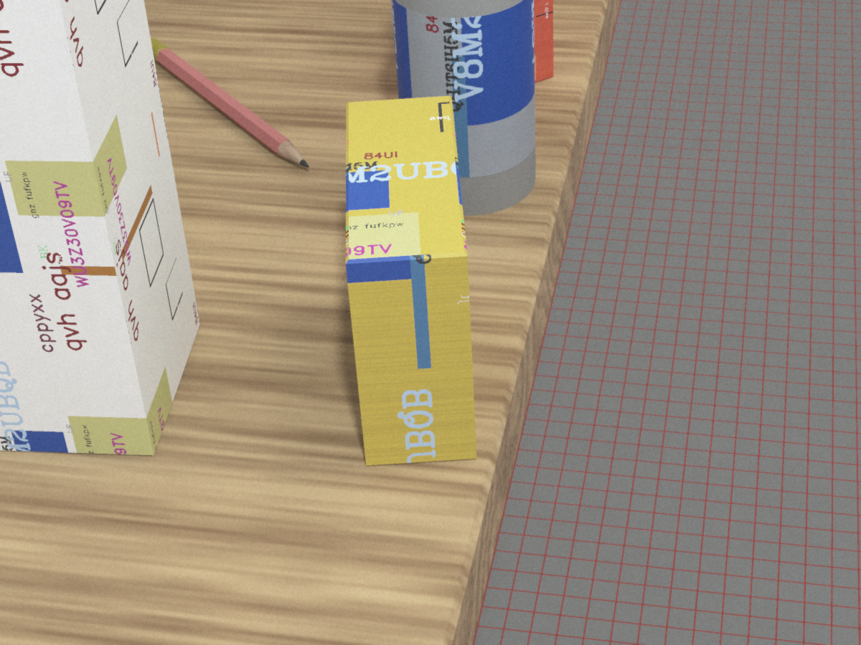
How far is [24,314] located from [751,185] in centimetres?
143.4

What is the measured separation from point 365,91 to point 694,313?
1.035m

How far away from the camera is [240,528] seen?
1.401 feet

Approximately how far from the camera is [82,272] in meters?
0.414

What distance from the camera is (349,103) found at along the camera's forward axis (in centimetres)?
46.3

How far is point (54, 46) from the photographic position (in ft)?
1.227

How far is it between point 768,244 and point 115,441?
1317mm

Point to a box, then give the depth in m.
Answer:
(409, 282), 0.406 m

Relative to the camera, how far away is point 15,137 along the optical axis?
1.281 feet

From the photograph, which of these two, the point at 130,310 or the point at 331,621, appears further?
the point at 130,310

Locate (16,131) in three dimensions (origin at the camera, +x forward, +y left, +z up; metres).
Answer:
(0.389, 0.099, 0.046)

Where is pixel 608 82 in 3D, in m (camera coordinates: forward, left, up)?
(1.971, -0.216, 0.291)

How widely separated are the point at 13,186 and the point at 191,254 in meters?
0.132

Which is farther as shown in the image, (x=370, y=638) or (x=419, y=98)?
(x=419, y=98)

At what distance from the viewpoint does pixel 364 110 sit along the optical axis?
0.459m

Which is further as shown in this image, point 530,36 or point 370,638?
point 530,36

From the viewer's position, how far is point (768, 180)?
1.782 m

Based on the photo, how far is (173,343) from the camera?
1.536ft
